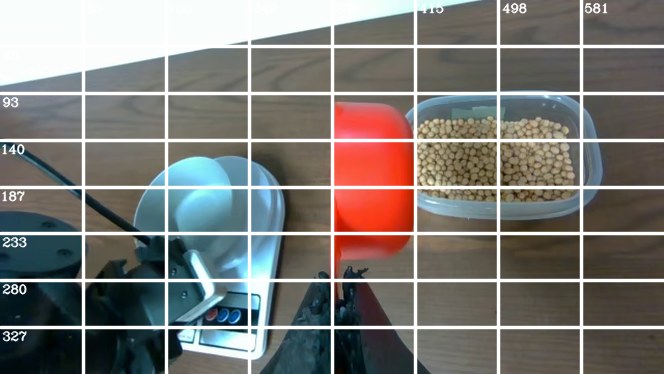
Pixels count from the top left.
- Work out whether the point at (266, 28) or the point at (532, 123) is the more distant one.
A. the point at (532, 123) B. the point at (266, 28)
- B
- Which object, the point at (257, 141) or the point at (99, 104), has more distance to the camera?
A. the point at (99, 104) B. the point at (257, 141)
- A
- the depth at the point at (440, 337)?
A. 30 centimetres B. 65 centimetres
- A
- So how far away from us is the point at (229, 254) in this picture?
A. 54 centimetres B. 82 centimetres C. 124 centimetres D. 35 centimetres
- D
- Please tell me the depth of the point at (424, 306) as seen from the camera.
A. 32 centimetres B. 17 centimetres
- A
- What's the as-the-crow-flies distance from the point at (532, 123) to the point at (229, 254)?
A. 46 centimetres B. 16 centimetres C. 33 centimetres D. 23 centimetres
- C
